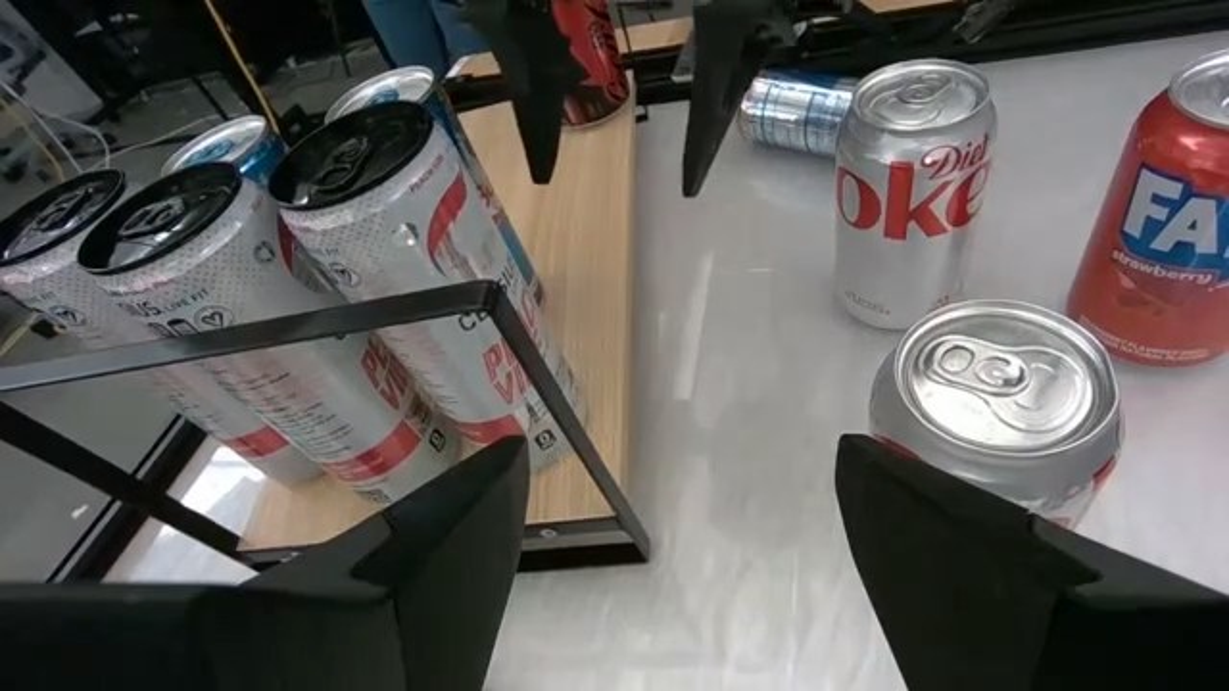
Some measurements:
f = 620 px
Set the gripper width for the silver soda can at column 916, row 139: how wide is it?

Roughly 62 mm.

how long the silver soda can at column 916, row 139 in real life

Somewhere around 127 mm.

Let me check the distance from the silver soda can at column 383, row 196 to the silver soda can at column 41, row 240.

Roughly 141 mm in a straight line.

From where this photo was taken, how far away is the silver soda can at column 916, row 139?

249 mm or so.

